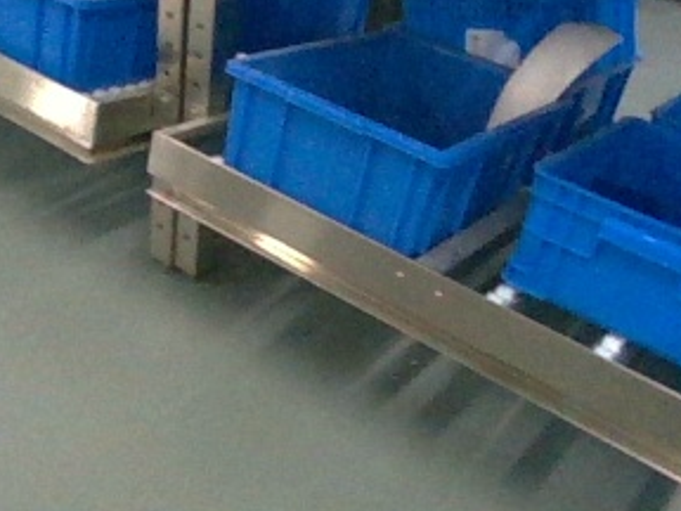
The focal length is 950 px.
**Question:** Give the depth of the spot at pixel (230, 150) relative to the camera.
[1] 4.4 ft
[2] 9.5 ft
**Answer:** 1

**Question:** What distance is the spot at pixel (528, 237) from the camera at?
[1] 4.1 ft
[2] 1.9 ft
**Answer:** 1

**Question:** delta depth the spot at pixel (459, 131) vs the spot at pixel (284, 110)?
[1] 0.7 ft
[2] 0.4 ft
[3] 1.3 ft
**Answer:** 3

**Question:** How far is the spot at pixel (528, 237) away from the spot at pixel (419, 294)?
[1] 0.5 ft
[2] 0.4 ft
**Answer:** 1

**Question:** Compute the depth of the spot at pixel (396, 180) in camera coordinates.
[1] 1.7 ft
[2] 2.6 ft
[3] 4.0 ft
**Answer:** 3

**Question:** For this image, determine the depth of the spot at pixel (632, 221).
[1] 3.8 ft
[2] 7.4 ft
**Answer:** 1

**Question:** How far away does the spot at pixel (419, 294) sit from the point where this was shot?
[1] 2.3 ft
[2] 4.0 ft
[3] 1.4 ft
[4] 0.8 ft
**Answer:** 2

